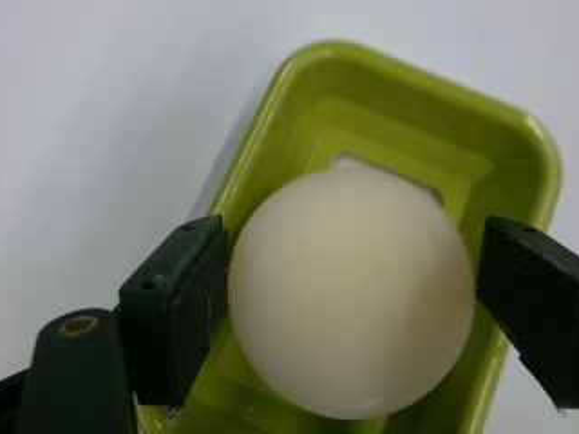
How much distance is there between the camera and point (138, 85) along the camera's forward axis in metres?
0.158

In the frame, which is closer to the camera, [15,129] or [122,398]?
[122,398]

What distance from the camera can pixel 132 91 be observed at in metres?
0.158

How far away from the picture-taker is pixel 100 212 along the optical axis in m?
0.150

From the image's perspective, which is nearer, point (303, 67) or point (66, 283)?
point (303, 67)

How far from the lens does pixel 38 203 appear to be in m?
0.151

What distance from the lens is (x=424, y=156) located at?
0.447ft

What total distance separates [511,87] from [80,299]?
184mm

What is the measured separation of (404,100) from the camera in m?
0.124

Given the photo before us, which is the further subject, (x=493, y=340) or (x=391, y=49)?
(x=391, y=49)

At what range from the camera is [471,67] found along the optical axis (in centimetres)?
15.6

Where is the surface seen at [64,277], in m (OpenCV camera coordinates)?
(-0.080, 0.022, 0.146)

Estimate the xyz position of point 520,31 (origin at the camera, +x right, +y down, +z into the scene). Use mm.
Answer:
(98, -79, 159)

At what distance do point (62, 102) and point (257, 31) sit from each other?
0.081 meters

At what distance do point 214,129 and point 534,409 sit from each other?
6.13 inches

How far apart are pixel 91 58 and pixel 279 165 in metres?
0.092

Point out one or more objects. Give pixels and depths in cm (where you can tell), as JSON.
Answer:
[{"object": "white ball", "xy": [351, 290]}, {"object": "green tray", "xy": [514, 143], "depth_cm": 11.6}]

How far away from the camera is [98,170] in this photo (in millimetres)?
152
